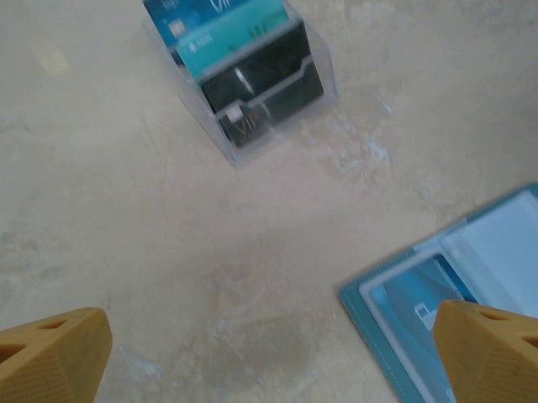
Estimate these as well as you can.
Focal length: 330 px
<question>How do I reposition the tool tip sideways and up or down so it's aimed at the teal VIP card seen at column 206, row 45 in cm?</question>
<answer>left: 4.6 cm; up: 6.8 cm</answer>
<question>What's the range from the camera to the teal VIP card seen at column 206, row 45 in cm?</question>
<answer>about 24.0 cm</answer>
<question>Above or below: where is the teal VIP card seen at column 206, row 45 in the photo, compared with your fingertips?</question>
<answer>above</answer>
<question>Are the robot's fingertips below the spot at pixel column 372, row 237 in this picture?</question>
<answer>yes</answer>
